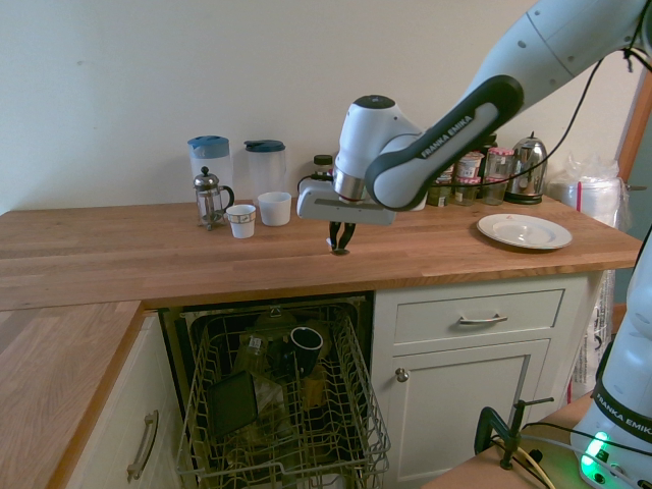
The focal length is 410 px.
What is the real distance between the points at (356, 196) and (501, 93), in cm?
31.6
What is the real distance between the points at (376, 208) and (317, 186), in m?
0.133
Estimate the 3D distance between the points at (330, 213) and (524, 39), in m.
0.442
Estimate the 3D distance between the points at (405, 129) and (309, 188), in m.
0.214
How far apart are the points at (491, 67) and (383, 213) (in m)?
0.357
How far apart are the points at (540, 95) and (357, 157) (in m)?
0.296
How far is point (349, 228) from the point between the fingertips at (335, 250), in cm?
7.7
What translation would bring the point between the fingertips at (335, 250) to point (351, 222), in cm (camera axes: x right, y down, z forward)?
3.3, -5.9, -6.4
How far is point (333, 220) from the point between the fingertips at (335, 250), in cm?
9.5
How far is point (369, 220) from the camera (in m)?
0.854
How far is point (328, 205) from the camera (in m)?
0.821
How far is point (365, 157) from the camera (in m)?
0.726
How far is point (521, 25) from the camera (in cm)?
53.8
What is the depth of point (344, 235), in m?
0.887
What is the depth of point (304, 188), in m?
0.808
